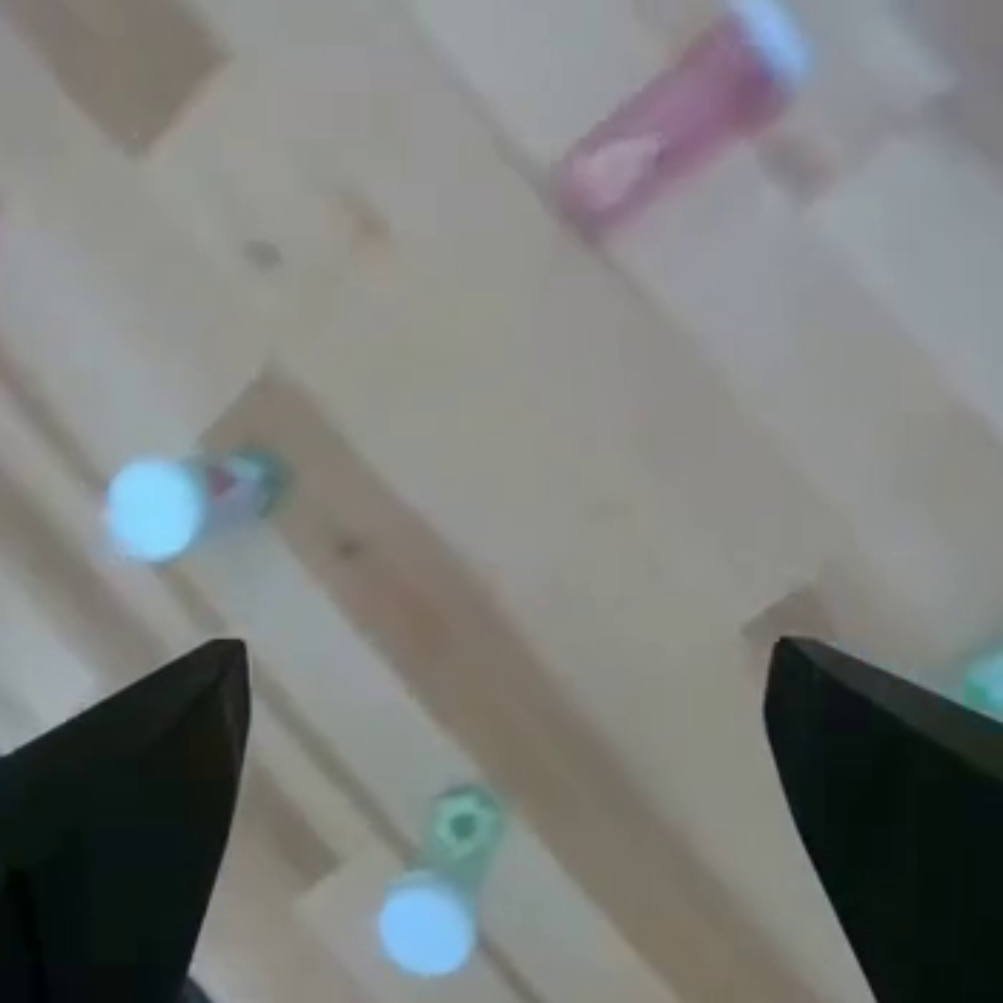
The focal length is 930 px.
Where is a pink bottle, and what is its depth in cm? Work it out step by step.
Position in the image: (714, 98)
Edge pixels: (651, 84), (712, 153)
Apparent size = √((712 − 651)² + (153 − 84)²) = 92 px
Real size ≈ 2.4 cm
Distance from the camera = focal length × real size / apparent size = 930 × 2.4 / 92 = 24.3 cm
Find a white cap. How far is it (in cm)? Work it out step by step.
Position in the image: (428, 915)
Edge pixels: (428, 872), (428, 975)
Apparent size = 975 − 872 = 103 px
Real size ≈ 2.7 cm
Distance from the camera = focal length × real size / apparent size = 930 × 2.7 / 103 = 24.4 cm
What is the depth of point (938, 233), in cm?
23.7
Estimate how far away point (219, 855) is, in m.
0.096
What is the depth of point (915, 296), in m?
0.241
